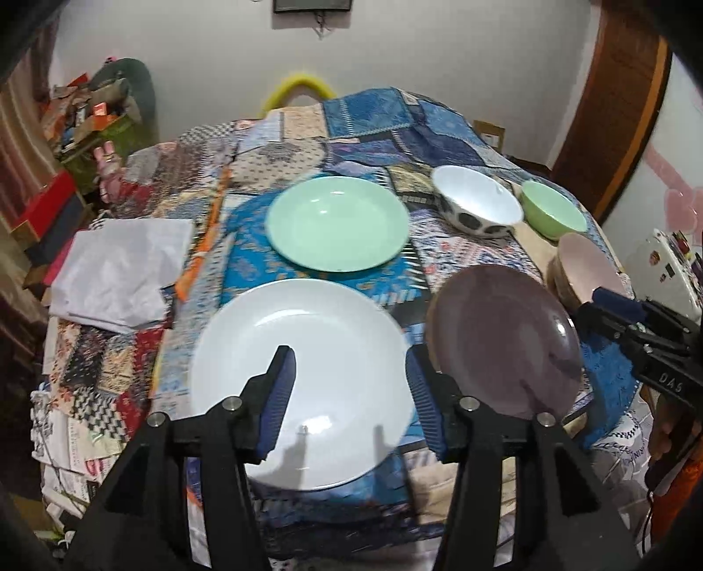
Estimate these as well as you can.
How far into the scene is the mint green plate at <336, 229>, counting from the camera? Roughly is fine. about 13 inches
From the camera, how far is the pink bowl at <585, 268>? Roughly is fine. about 12 inches
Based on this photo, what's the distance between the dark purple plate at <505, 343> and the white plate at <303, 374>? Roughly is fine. about 8 inches
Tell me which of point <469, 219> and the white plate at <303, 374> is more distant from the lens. point <469, 219>
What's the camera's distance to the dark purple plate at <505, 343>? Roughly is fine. about 9 inches
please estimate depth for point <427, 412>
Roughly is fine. about 3 inches
